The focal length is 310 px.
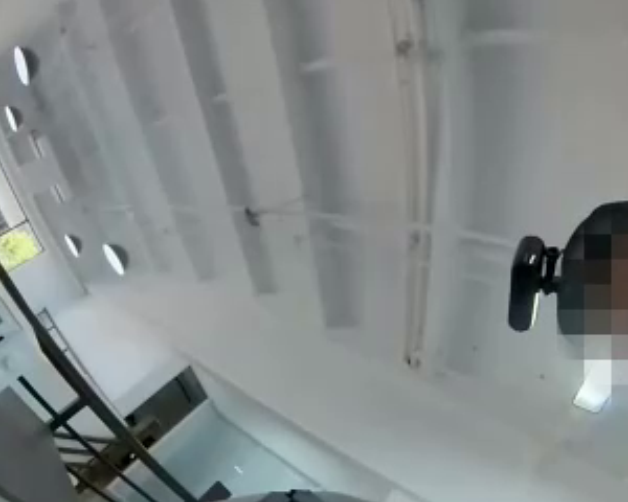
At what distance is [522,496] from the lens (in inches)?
71.08

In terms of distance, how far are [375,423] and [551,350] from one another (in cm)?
173.9

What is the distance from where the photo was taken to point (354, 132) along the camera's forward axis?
117.12 inches

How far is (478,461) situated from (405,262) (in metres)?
1.887

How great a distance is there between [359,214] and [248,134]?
66.47 inches

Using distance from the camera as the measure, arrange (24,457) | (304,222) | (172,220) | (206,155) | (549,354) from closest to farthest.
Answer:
(24,457)
(549,354)
(304,222)
(206,155)
(172,220)

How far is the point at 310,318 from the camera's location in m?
4.326

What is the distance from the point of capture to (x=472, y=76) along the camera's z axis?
82.24 inches

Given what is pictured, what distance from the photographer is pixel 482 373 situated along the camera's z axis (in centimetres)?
282.2

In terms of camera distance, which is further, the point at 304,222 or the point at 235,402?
the point at 235,402

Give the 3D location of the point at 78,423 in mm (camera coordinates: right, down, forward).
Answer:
(-2908, 1955, 2885)

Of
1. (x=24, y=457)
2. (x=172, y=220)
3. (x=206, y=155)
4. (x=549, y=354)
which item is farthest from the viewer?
(x=172, y=220)

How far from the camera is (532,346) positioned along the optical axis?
2.422 metres

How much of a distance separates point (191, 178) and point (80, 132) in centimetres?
292.1

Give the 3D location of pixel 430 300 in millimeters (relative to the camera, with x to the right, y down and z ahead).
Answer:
(1066, 417, 2822)

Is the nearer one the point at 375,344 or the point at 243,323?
the point at 375,344

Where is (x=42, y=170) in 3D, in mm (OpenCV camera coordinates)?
(-5671, -2086, 5677)

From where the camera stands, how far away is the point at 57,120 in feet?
17.521

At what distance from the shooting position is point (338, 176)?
3.283 m

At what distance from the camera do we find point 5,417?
0.694 meters

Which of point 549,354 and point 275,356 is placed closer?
point 549,354

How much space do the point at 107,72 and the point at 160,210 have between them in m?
2.487

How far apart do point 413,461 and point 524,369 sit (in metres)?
1.337
